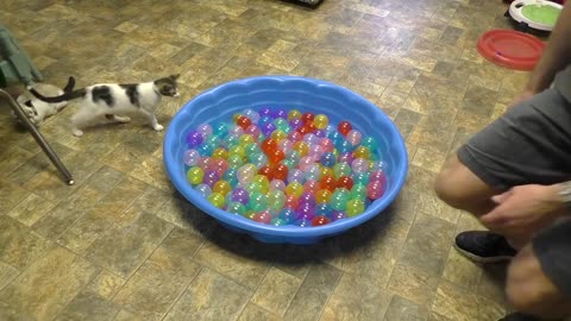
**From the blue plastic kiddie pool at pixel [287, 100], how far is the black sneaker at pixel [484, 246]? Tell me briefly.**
Roughly 1.09 m in a straight line.

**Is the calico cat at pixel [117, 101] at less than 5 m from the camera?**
yes

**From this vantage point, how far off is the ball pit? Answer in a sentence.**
It's roughly 2.95 m from the lens.

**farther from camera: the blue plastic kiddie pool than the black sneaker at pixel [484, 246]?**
yes

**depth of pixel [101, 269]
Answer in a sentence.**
Its depth is about 2.53 m.

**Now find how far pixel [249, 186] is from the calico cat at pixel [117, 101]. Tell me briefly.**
Around 0.64 m.

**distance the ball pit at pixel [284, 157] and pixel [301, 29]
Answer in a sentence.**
That's roughly 1.10 m.

